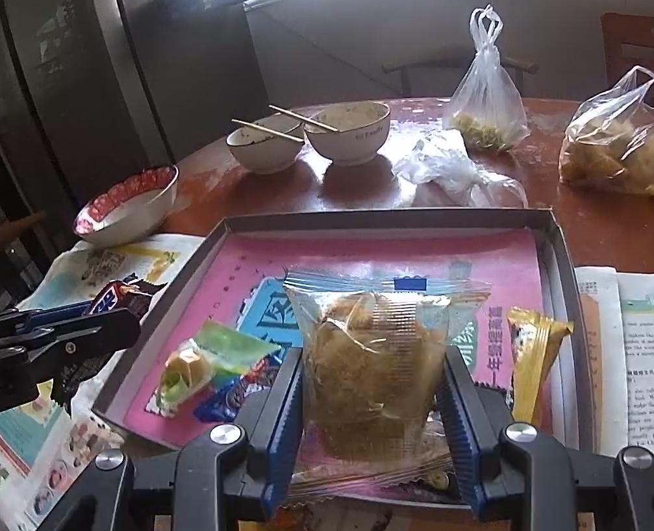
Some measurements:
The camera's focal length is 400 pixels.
How far away from the viewer does point column 519, row 423 sit? Measure in centimetres. Roughly is fine. Format: JSON Answer: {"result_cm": 8}
Compute the depth of point column 401, row 495 in camera coordinates. Measure in centimetres. Roughly is fine. Format: JSON Answer: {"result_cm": 17}
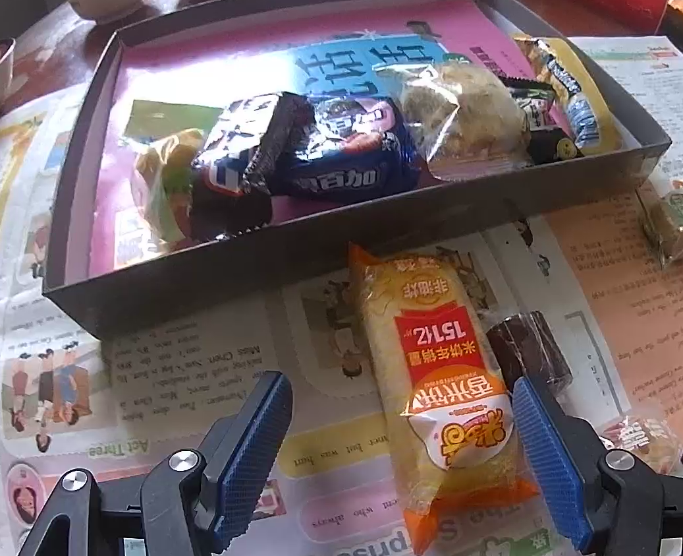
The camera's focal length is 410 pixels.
How far away from the viewer does point column 582, row 11 sit? Measure in centimetres. Roughly is fine. Format: JSON Answer: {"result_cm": 35}
Compute the depth of point column 210, row 295 in camera coordinates. Measure in centimetres. Roughly is fine. Format: JSON Answer: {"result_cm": 15}
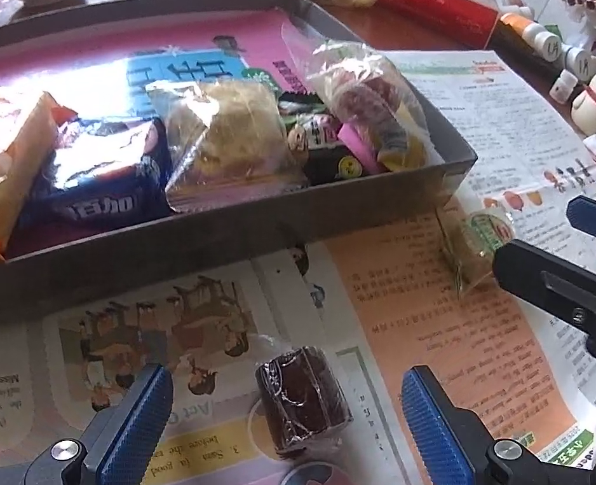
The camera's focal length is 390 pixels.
How far away from the viewer does point column 204, row 293 sit? Measure in centimetres. Roughly is fine. Format: JSON Answer: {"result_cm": 15}
Compute the depth of point column 20, row 351 in camera coordinates. Measure in centimetres. Roughly is fine. Format: JSON Answer: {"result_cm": 12}
